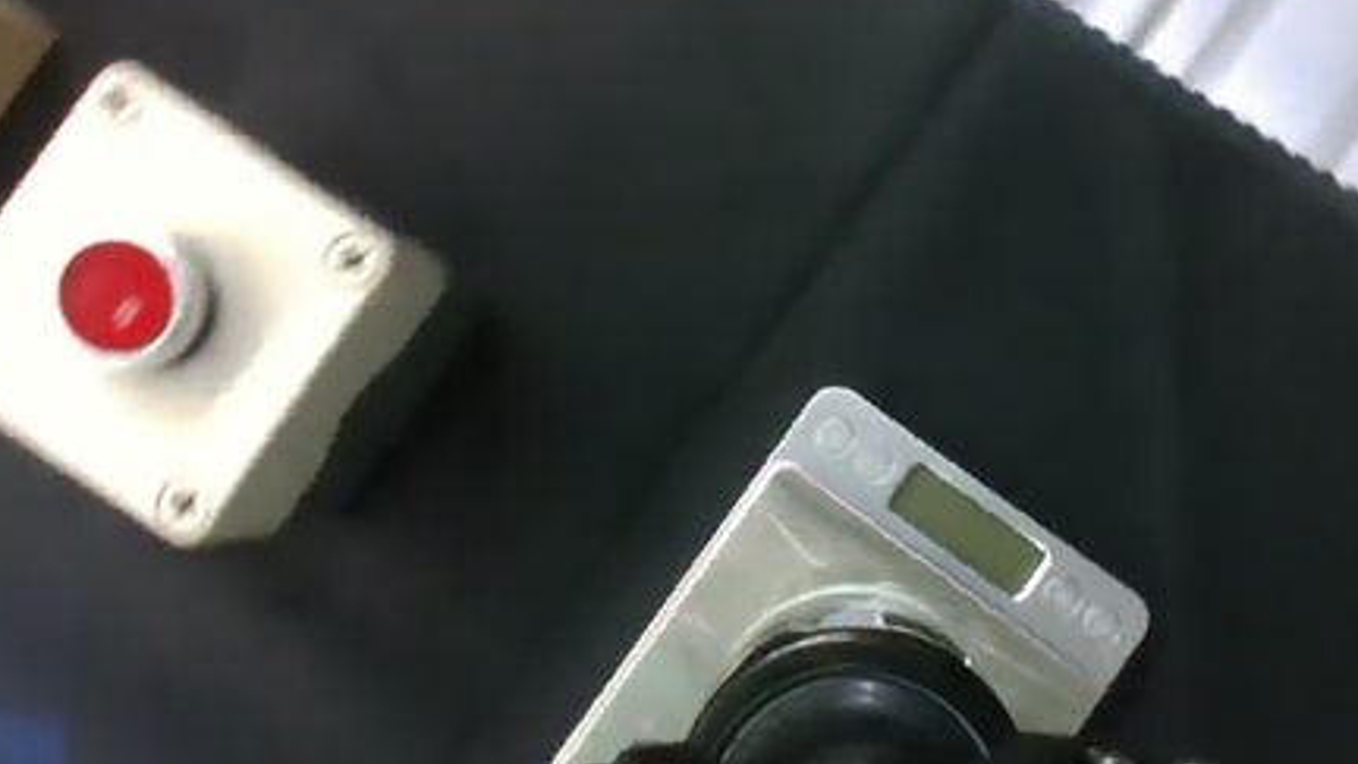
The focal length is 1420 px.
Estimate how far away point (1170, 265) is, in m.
0.387
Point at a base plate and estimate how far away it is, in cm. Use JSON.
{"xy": [932, 529], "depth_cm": 37.1}
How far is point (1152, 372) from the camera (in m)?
0.385
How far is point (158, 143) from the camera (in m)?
0.299
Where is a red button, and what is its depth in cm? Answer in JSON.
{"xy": [158, 325], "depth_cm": 28.7}
